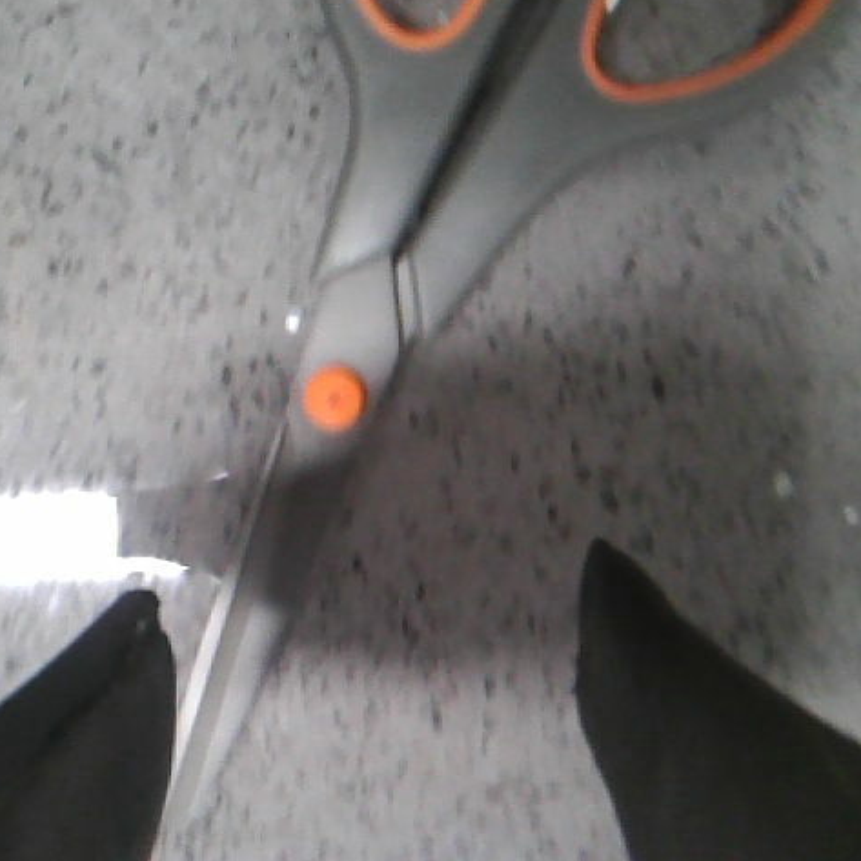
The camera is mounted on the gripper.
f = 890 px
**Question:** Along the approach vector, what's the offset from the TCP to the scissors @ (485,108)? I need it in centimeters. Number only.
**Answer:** 5.6

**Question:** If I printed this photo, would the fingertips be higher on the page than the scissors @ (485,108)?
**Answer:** no

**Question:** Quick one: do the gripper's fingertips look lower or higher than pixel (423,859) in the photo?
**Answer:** higher

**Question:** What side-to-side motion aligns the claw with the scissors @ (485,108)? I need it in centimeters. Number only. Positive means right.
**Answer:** 1.6

